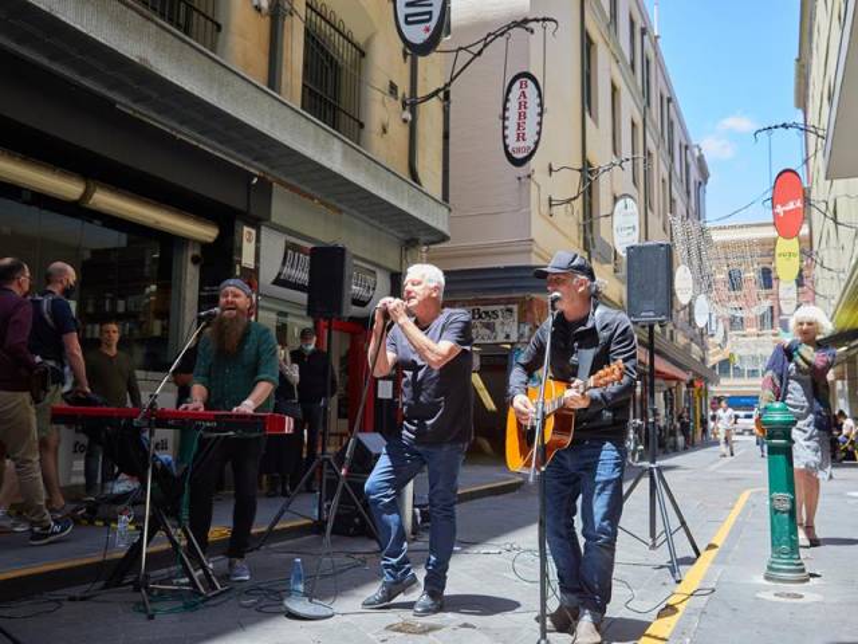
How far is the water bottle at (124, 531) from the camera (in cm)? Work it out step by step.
Opposite edges: (126, 510), (121, 548)
Physical size ~ 26.1 cm
Size in pixels = sqrt((126 - 121)**2 + (548 - 510)**2) = 38 px
Focal length ~ 780 px
Distance = focal length * physical size / size in pixels = 780 * 26.1 / 38 = 535.7 cm
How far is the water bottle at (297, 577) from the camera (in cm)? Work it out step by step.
Opposite edges: (297, 557), (297, 597)
Physical size ~ 22.4 cm
Size in pixels = 597 - 557 = 40 px
Distance = focal length * physical size / size in pixels = 780 * 22.4 / 40 = 436.8 cm
